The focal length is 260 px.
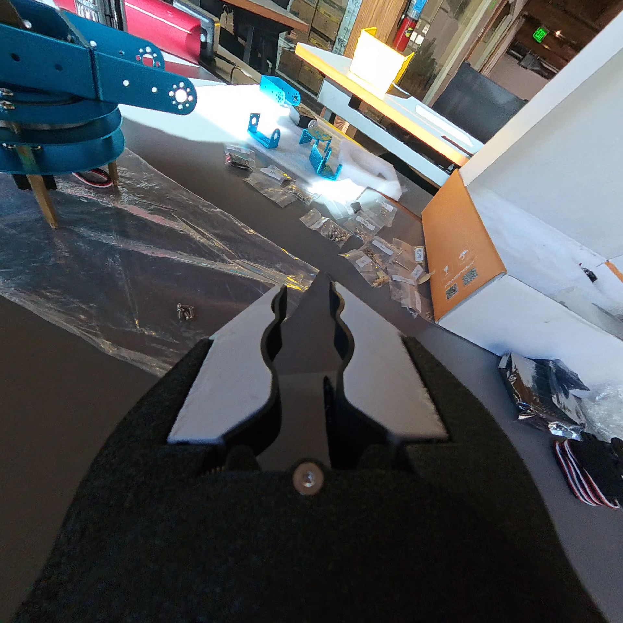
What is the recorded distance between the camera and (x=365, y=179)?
0.44m

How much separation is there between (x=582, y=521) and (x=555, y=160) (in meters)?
0.43

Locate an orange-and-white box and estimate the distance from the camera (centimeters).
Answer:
(472, 249), 28.9 centimeters

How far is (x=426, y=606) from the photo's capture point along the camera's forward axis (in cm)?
3.7

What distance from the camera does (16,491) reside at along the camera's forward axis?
0.11 m

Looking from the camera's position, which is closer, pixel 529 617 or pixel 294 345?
pixel 529 617

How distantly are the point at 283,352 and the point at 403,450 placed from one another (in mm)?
143

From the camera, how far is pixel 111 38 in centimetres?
18.8

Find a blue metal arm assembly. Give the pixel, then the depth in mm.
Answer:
(60, 87), 154 mm

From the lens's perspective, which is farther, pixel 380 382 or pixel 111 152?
pixel 111 152

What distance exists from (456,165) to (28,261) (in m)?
1.40

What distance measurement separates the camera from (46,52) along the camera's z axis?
0.14 m

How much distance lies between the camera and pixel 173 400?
0.235 feet

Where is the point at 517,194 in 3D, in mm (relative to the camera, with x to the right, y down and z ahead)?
(335, -191, 426)

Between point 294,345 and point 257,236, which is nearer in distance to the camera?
point 294,345

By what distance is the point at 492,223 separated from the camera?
38.5 cm

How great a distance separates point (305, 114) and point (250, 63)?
4.920 feet

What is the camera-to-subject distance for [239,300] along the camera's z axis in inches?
8.31

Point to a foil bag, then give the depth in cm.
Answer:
[546,394], 26.6 cm

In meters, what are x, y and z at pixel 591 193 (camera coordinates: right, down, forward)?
(0.408, -0.172, 0.381)

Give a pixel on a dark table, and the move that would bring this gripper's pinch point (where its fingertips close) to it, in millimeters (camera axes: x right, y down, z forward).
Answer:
(67,387), offset (-127, 55, -16)

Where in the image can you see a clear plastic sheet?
[111,256]
